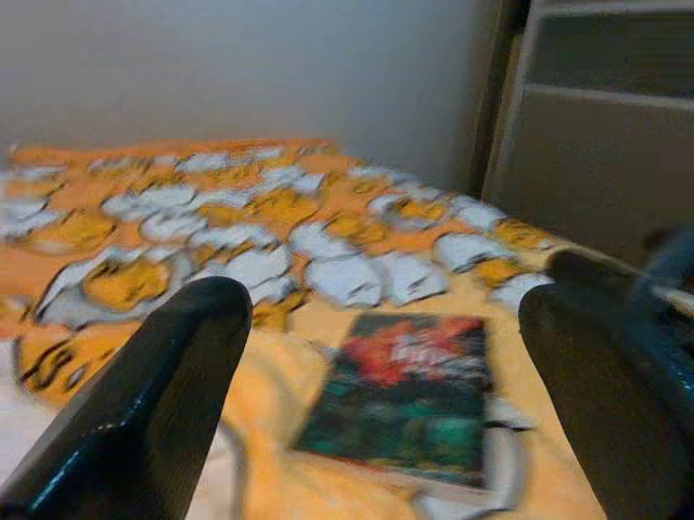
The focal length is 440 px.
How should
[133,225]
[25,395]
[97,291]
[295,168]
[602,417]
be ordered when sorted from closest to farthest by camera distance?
[602,417] → [25,395] → [97,291] → [133,225] → [295,168]

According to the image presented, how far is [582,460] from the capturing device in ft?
0.264

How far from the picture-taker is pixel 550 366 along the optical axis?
0.092m

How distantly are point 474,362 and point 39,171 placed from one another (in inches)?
36.35

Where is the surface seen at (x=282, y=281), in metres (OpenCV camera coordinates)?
(-0.086, 0.024, 0.562)

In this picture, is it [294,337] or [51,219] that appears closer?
[294,337]

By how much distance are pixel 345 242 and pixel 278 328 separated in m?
0.247

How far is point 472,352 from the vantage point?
41.0cm

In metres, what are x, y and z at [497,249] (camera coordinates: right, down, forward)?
(0.224, -0.019, 0.671)

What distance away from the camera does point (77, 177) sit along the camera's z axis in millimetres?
879

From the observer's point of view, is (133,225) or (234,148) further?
(234,148)

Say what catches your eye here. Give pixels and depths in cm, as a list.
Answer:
- book [407,394]: 36.6 cm

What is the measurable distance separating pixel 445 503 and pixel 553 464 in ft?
0.269

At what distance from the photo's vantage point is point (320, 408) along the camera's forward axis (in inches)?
13.98

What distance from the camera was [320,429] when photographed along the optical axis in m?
0.336

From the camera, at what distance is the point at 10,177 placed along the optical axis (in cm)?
85.7

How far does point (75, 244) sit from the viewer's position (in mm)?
623

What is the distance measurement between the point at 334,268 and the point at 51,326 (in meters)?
0.328
